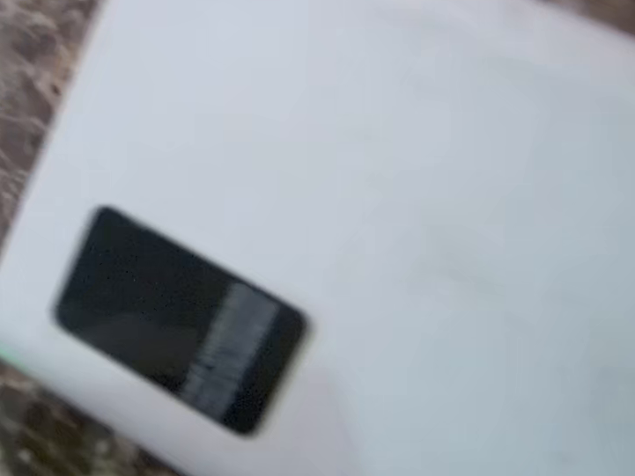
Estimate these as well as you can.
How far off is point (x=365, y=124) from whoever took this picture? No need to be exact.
about 0.07 m
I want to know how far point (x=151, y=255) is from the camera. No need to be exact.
about 0.07 m
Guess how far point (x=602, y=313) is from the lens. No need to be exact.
about 0.08 m
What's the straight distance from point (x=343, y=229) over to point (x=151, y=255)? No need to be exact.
about 0.02 m
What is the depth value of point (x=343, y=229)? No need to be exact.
about 0.07 m
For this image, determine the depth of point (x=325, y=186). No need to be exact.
about 0.07 m
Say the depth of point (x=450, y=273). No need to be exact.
about 0.08 m
